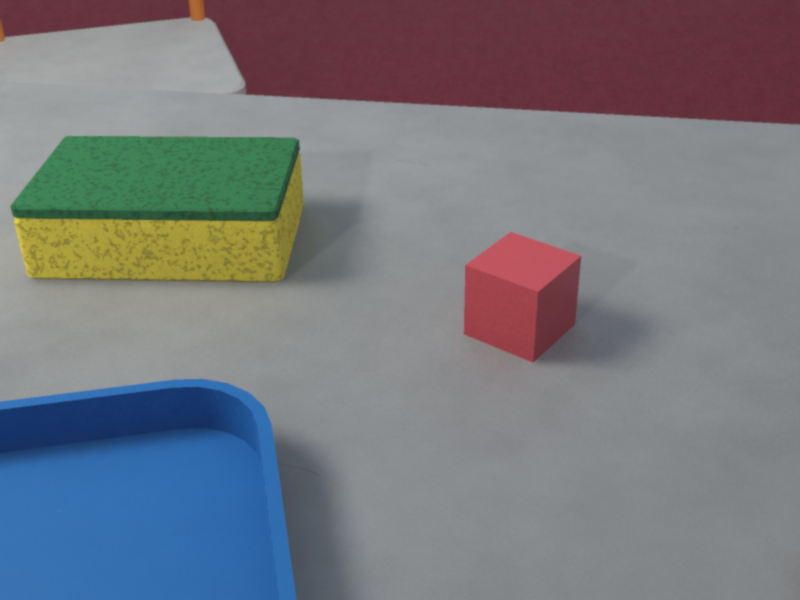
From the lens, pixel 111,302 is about 44.0 centimetres away.
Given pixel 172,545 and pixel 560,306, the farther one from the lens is pixel 560,306.
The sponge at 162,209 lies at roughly 43.3 centimetres from the camera.
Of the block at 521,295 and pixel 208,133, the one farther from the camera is pixel 208,133.
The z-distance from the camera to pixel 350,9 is 359.0 centimetres.
